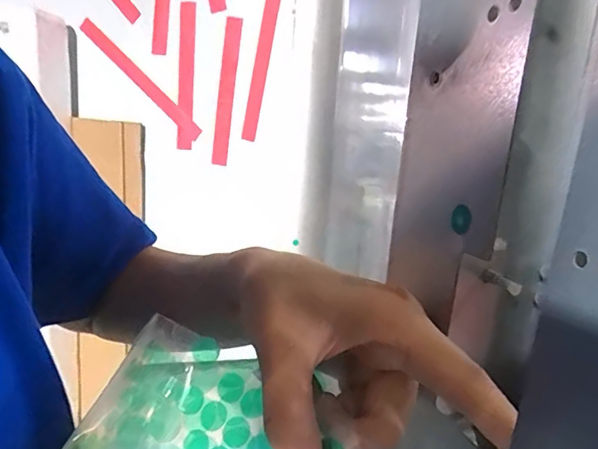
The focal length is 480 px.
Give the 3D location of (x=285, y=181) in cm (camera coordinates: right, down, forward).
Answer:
(-2.3, -7.7, 89.8)

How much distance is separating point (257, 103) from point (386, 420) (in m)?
0.771

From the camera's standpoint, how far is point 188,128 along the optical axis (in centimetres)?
92.6

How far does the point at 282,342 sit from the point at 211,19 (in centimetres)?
81.7

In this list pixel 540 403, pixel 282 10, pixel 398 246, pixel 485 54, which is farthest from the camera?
pixel 282 10

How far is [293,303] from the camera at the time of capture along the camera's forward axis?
0.195 metres

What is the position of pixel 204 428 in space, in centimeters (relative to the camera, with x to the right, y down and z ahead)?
(-3.9, 8.4, 19.6)

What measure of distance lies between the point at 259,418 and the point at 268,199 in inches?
28.24

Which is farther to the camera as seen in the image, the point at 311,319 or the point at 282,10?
the point at 282,10

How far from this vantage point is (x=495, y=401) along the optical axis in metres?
0.162

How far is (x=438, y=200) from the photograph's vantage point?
0.647ft

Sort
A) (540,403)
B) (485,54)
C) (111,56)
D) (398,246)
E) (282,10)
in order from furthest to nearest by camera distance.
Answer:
(111,56)
(282,10)
(398,246)
(485,54)
(540,403)

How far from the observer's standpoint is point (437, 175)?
7.79 inches

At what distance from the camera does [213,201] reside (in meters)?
0.930

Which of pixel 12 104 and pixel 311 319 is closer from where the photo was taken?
pixel 311 319

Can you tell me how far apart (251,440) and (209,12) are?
842 millimetres

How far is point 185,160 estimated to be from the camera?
3.077ft

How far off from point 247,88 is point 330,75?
15.0 centimetres

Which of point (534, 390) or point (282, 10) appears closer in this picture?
point (534, 390)

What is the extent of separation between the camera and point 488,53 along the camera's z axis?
169 mm

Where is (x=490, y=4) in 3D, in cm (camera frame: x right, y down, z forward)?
(6.9, -7.8, 17.1)

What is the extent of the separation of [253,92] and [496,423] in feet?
2.595

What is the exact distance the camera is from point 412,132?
0.210m
